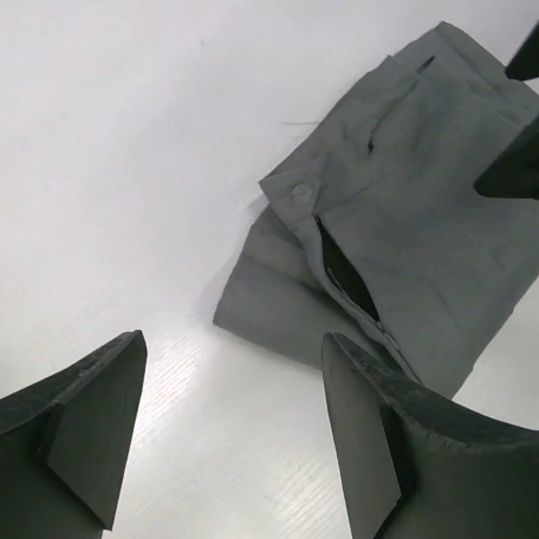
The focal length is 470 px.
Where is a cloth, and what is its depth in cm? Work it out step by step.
Location: (421, 265)
Endpoints: (298, 148), (515, 305)
Apparent span = √((515 − 298)² + (305 − 148)²) = 268 px
True span ≈ 20.6 cm
Distance = focal length × true span ÷ apparent span = 470 × 20.6 ÷ 268 = 36.1 cm
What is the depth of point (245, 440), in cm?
35.4
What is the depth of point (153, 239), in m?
0.377
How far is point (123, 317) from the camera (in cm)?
36.7
